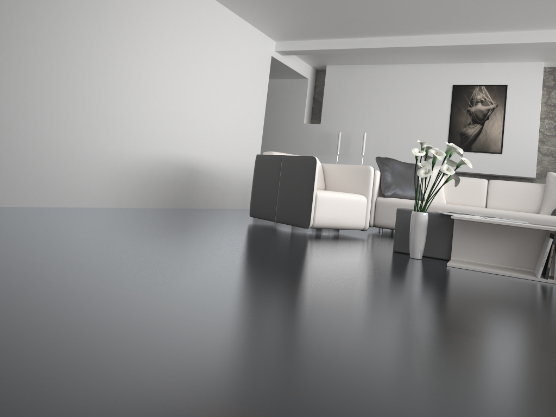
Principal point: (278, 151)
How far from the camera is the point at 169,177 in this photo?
520 centimetres

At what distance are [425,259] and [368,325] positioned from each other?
191 cm

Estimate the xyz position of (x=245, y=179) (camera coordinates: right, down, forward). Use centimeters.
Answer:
(-45, 39, 664)

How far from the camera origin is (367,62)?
7.69 meters

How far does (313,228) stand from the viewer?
4.24 m

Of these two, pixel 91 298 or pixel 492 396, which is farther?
pixel 91 298

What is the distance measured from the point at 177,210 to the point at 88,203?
1042 mm

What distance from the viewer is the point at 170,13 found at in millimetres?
5043

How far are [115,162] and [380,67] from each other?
4.78 metres

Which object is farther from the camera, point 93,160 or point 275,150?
point 275,150

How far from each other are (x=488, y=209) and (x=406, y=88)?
3.30 metres

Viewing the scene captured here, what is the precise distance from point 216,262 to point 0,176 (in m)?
2.21

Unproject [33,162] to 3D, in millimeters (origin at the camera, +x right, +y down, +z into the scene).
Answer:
(-1914, 86, 3750)

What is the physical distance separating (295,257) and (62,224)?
57.5 inches

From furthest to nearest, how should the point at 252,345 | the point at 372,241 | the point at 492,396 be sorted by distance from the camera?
the point at 372,241
the point at 252,345
the point at 492,396

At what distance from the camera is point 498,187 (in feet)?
16.9

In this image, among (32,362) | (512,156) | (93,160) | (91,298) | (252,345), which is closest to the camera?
(32,362)

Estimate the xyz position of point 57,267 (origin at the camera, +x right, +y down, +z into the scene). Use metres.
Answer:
(-0.80, 0.43, 1.75)

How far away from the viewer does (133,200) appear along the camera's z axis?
4741 millimetres

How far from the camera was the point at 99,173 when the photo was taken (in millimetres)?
4335

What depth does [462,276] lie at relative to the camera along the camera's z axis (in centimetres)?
263

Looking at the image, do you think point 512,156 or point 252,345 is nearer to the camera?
point 252,345

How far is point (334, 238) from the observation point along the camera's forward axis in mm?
3977
